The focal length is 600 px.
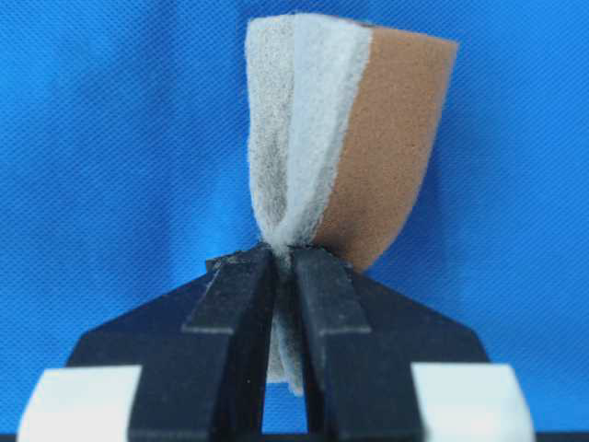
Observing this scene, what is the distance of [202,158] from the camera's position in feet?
0.519

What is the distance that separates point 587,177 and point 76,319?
150mm

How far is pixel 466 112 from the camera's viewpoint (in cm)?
16.7

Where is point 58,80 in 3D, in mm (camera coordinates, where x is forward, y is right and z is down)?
(151, -59, -38)

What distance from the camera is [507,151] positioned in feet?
0.554

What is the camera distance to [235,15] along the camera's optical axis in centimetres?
15.2

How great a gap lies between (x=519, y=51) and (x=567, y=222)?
5.0 centimetres

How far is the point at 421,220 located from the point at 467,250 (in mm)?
16

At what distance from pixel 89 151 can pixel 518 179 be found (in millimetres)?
118

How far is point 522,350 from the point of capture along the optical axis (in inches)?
6.85

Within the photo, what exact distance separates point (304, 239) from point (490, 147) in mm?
61

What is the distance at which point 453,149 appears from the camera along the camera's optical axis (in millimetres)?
169

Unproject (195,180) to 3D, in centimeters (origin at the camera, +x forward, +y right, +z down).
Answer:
(15.9, -2.5, -1.3)

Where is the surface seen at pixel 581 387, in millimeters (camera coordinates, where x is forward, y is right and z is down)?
(176, 85, 46)

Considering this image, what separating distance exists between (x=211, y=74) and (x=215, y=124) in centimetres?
1.3

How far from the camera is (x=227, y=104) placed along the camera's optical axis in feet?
0.513

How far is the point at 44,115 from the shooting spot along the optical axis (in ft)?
0.502

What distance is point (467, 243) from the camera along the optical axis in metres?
0.172
